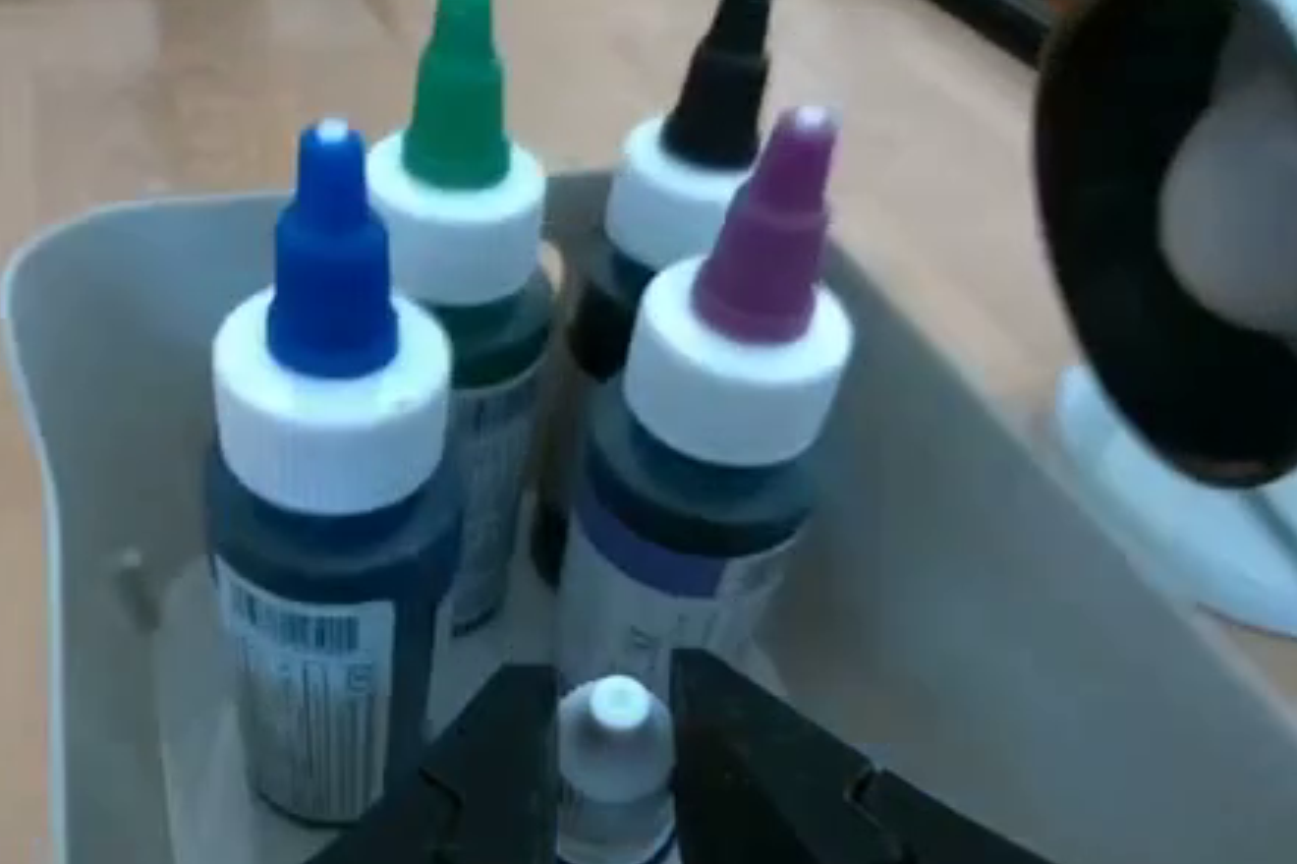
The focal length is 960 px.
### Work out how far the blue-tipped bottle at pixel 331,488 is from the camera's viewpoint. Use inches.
4.2

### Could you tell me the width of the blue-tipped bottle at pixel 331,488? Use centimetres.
3.0

